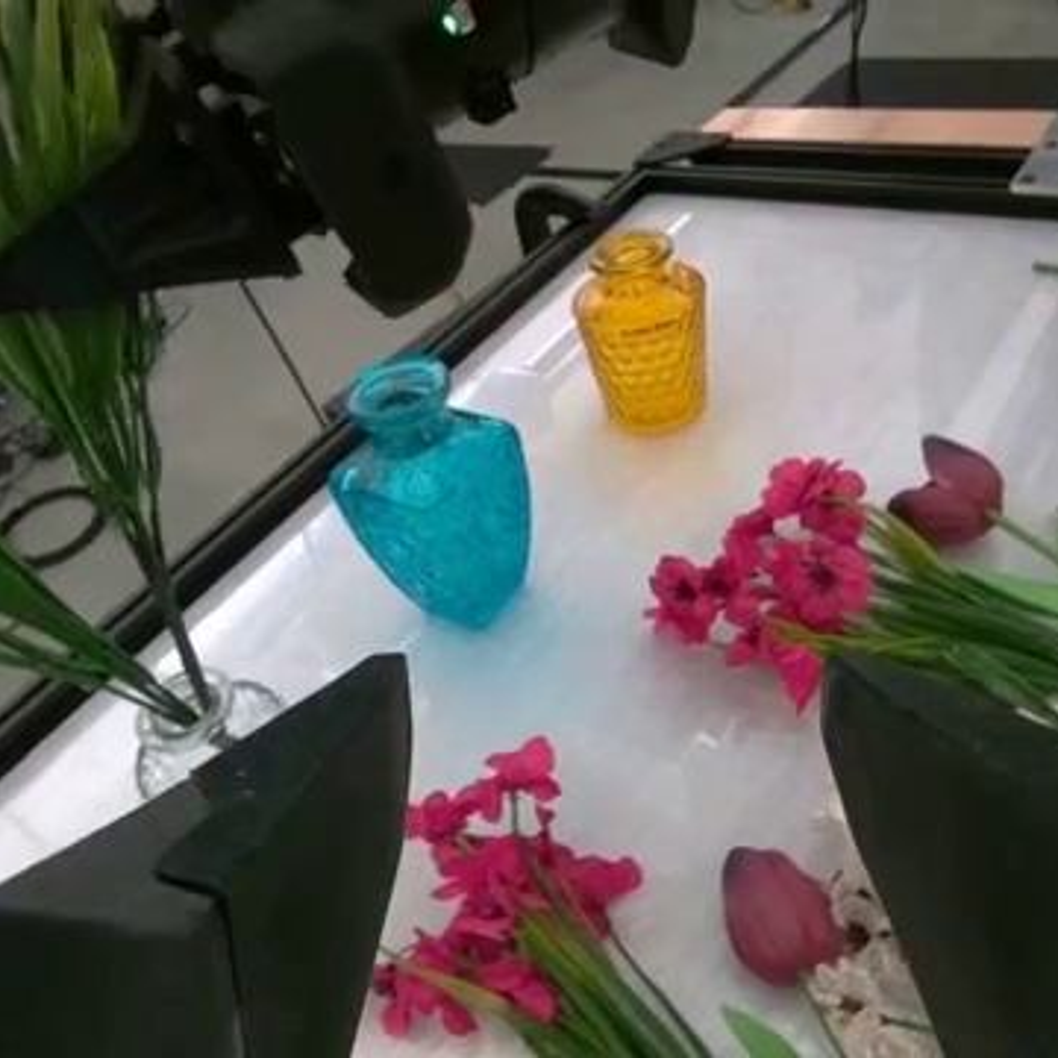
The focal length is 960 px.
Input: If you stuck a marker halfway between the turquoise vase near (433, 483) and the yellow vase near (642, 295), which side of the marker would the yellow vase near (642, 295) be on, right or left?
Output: right
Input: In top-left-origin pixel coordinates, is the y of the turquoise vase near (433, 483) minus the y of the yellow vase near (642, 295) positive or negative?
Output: positive
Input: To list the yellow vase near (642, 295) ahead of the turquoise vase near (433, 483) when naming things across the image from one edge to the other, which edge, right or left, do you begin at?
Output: right
